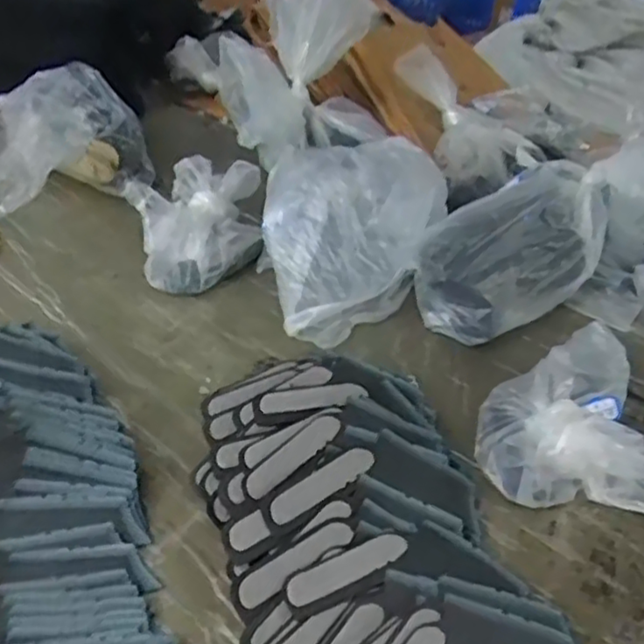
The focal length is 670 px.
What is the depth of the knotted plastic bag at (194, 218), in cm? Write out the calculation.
Opposite edges: (122, 191), (255, 191)
Actual size ≈ 14.4 cm
Apparent size = 255 - 122 = 133 px
Depth = focal length × actual size / apparent size = 670 × 14.4 / 133 = 72.5 cm
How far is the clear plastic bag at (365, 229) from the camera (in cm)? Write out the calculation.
Opposite edges: (336, 145), (335, 346)
Actual size ≈ 20.4 cm
Apparent size = √((336 - 335)² + (346 - 145)²) = 201 px
Depth = focal length × actual size / apparent size = 670 × 20.4 / 201 = 68.0 cm
